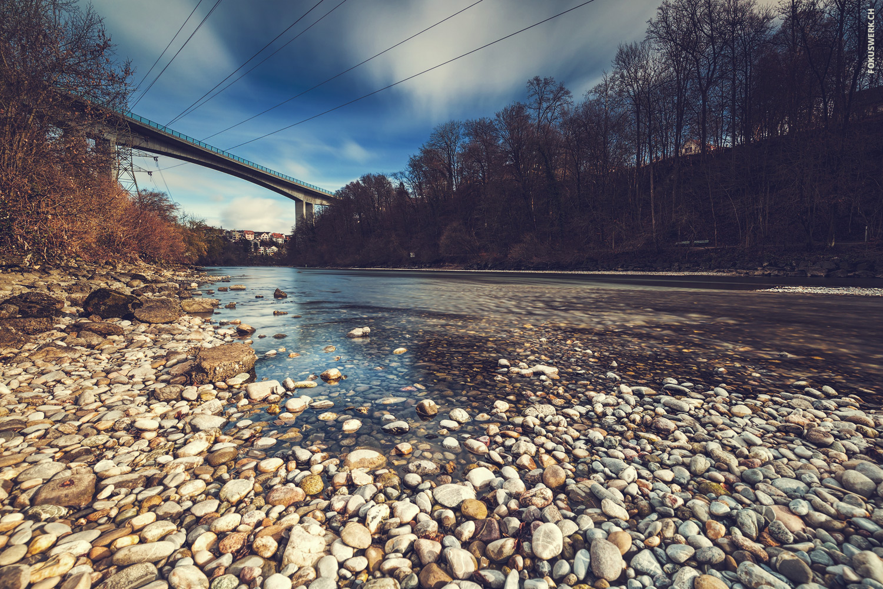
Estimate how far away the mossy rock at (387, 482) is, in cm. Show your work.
Edges: (375, 478), (401, 482)
Real span ≈ 16.9 cm
Apparent span = √((401 − 375)² + (482 − 478)²) = 26 px
Focal length ≈ 340 px
Depth = focal length × real span ÷ apparent span = 340 × 16.9 ÷ 26 = 221.0 cm
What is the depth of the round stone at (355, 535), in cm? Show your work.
Edges: (340, 535), (371, 535)
Real span ≈ 15.5 cm
Apparent span = 371 − 340 = 31 px
Depth = focal length × real span ÷ apparent span = 340 × 15.5 ÷ 31 = 170.0 cm
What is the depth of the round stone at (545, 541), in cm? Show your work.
Edges: (547, 522), (547, 559)
Real span ≈ 18.1 cm
Apparent span = 559 − 522 = 37 px
Depth = focal length × real span ÷ apparent span = 340 × 18.1 ÷ 37 = 166.3 cm
